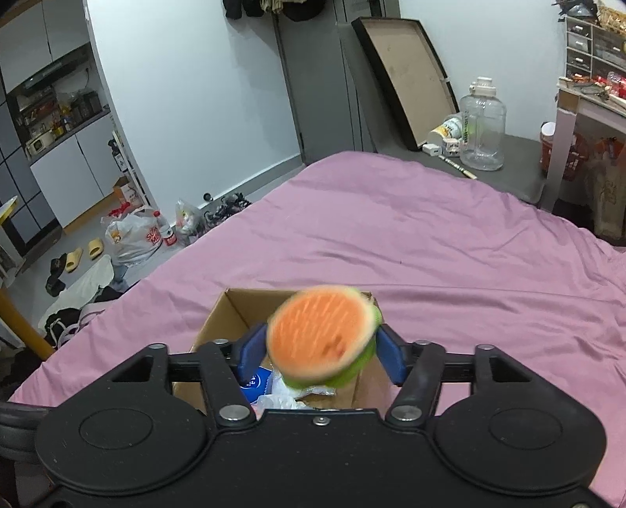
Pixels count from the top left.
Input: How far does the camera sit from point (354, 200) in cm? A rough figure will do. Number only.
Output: 52
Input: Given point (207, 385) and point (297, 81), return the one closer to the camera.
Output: point (207, 385)
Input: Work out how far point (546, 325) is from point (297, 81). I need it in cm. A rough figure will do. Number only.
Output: 156
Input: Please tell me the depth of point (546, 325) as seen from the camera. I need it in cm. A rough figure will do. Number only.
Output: 25
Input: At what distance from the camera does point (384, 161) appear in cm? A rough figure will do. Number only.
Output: 60
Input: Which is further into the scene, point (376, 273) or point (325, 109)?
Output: point (325, 109)
